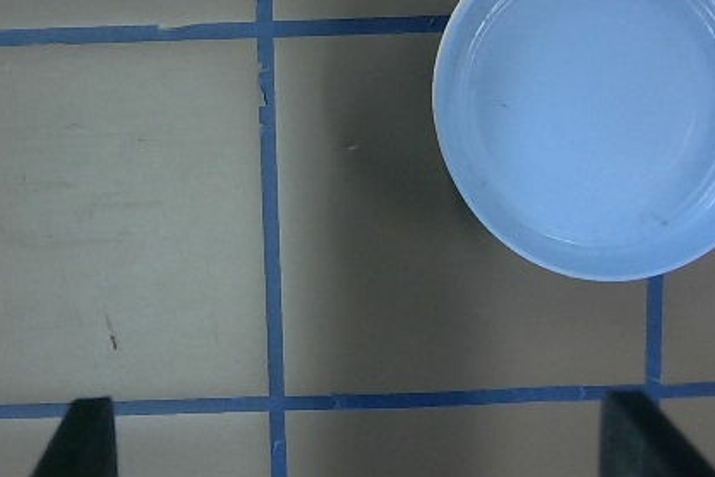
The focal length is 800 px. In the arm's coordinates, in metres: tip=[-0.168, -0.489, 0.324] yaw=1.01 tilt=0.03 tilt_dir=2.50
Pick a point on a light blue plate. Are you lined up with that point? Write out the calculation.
Light blue plate: at (612, 98)
Where the gripper would land: (314, 174)
Error right in the picture ≈ 0.178 m
Error up in the picture ≈ 0.042 m
Picture right, in the arm's axes = (cos(yaw), sin(yaw)) = (cos(1.01), sin(1.01)) = (0.532, 0.847)
Picture up, in the arm's axes = (-sin(yaw), cos(yaw)) = (-0.847, 0.532)
Move = error right × picture right + error up × picture up = 0.178 × (0.532, 0.847) + 0.042 × (-0.847, 0.532) = (0.059, 0.173) m
Goal = tip + move = (-0.168, -0.489) + (0.059, 0.173) = (-0.109, -0.316) m
Distance to move = √(0.059² + 0.173²) = 0.183 m
Lined up (within 0.02 m)? 0.183 ≥ 0.02, so no
